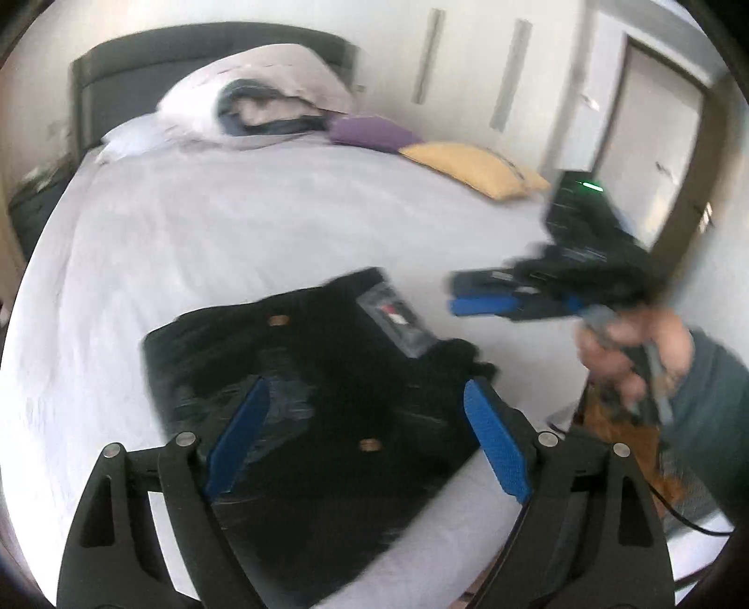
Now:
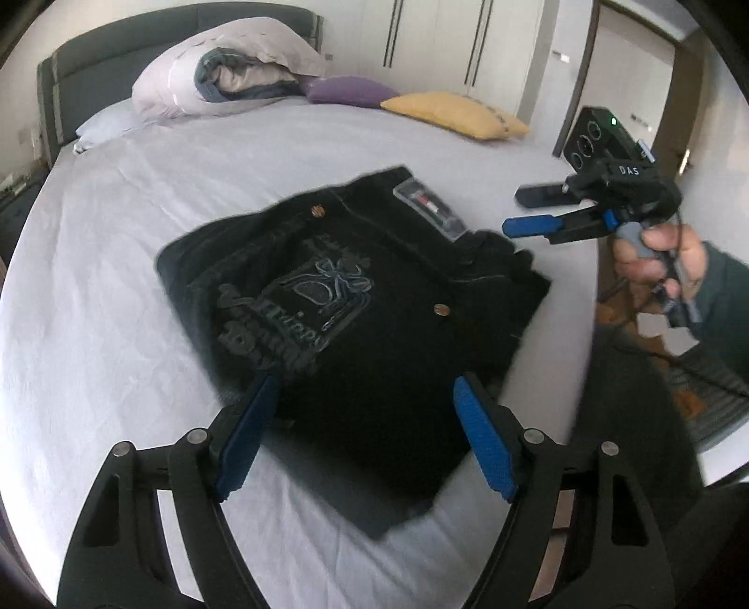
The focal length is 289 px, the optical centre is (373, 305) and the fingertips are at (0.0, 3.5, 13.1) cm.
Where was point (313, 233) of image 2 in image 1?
[273, 342]
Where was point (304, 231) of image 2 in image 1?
[265, 338]
